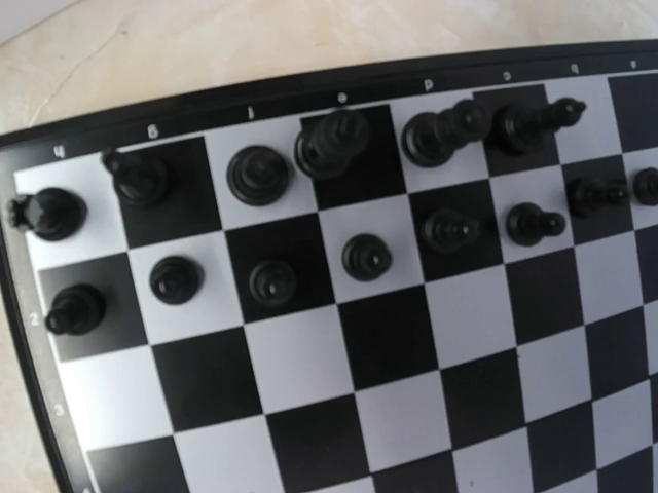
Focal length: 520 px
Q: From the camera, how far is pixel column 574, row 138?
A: about 18.8cm
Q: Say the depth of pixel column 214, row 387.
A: about 16.9cm
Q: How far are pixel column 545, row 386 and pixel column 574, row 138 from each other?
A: about 9.6cm
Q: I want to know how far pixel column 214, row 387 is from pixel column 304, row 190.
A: about 7.2cm
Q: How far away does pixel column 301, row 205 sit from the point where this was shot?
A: about 17.1cm
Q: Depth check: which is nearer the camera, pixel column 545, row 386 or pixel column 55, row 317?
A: pixel column 55, row 317
